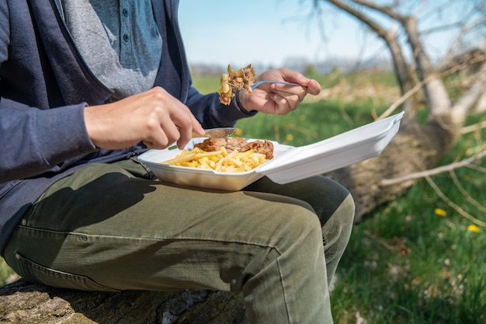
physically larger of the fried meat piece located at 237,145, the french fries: the french fries
